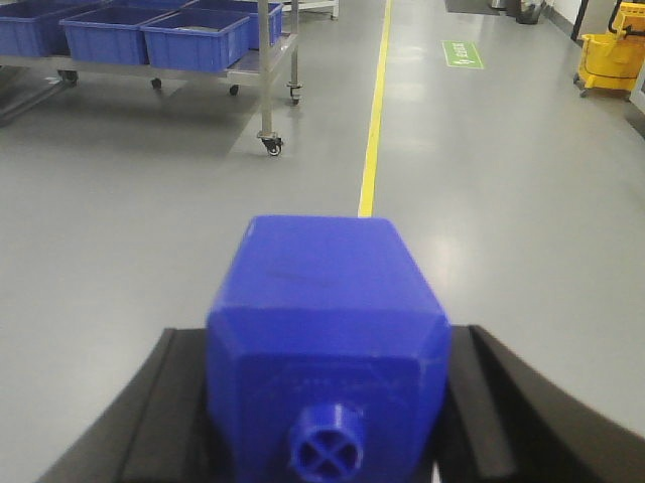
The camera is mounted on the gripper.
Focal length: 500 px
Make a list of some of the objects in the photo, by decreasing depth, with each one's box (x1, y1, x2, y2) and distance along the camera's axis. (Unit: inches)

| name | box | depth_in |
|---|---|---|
| yellow mop bucket | [574, 1, 645, 97] | 124.7 |
| metal cart | [0, 0, 302, 156] | 87.3 |
| blue plastic bin | [60, 6, 172, 64] | 85.7 |
| blue plastic bin | [142, 9, 249, 72] | 83.7 |

